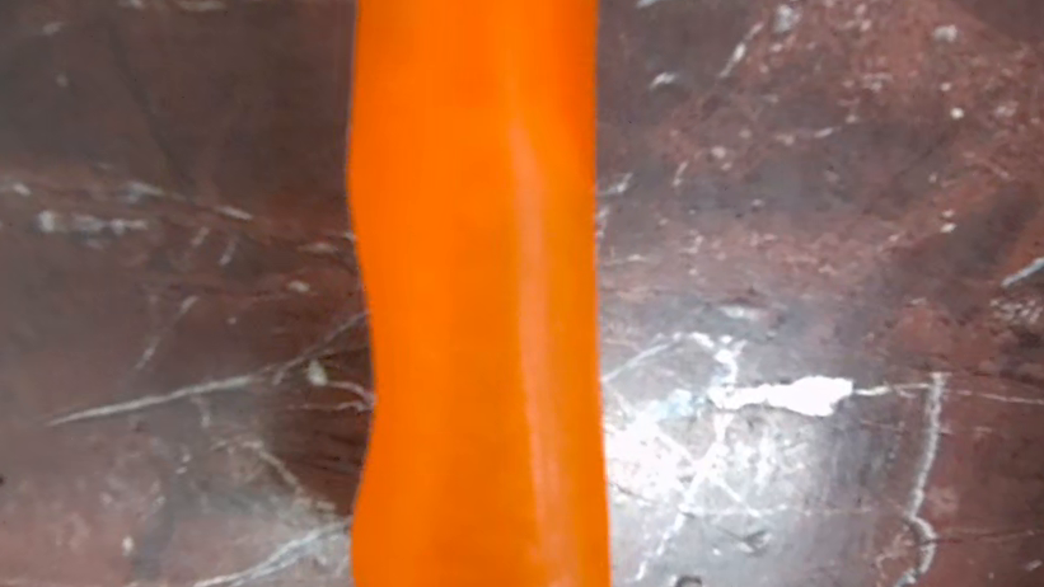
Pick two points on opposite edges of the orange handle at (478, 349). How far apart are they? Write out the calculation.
Actual span ≈ 1.7 cm
Endpoints: (373, 349), (597, 349)
Span in pixels = 597 - 373 = 224 px
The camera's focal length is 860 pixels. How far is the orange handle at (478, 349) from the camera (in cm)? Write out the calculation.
Depth = focal length * actual span / span in pixels = 860 * 1.7 / 224 = 6.5 cm
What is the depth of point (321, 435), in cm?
11.3
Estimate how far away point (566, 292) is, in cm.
6.4
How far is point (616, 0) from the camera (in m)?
0.10
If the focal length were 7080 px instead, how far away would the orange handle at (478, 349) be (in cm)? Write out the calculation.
Depth = focal length * actual span / span in pixels = 7080 * 1.7 / 224 = 53.7 cm
